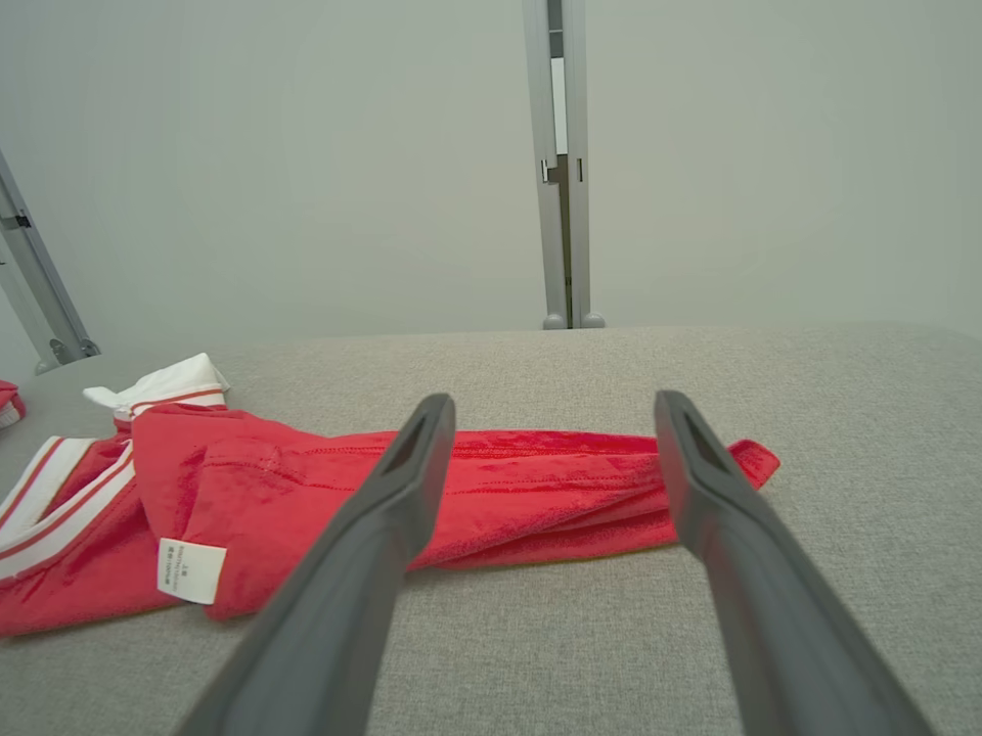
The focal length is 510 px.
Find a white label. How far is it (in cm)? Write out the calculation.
Position in the image: (189, 560)
Edge pixels: (158, 566), (218, 576)
Apparent size = √((218 - 158)² + (576 - 566)²) = 61 px
Actual size ≈ 3.0 cm
Depth = focal length · actual size / apparent size = 510 · 3.0 / 61 = 25.1 cm
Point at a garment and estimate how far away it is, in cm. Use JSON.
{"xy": [207, 476], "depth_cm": 26.7}
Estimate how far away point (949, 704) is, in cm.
19.7
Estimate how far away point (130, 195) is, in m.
0.888
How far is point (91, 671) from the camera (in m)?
0.236
